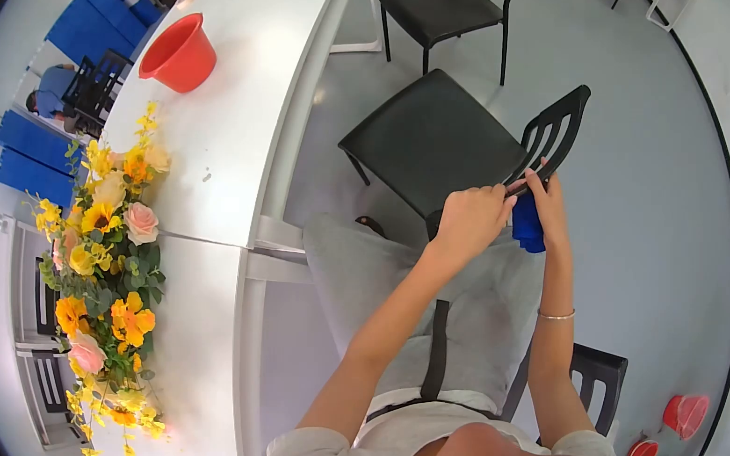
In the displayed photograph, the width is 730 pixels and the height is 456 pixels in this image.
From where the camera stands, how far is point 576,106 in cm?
37.5

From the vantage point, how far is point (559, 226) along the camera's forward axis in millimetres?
340

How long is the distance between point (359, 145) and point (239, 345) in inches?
23.61

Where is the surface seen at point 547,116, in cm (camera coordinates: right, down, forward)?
(37.8, -23.4, 48.0)

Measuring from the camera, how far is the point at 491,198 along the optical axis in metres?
0.35

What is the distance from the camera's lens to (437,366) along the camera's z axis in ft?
1.56

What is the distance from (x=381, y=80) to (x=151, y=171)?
111.0 cm

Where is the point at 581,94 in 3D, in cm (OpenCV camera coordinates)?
(37.7, -23.7, 35.9)

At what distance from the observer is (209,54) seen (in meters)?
0.51

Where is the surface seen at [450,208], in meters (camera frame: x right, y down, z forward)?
(0.111, -0.026, 0.362)

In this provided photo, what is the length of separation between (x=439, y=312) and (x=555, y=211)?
1.263 feet

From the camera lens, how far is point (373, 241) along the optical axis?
78.3 centimetres

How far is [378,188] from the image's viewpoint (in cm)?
119.4

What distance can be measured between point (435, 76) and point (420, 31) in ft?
0.81

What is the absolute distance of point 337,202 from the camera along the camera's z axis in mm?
1182

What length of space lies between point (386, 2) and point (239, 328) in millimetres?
1197

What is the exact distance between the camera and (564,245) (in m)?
0.33

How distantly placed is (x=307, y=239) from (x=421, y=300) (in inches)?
15.49
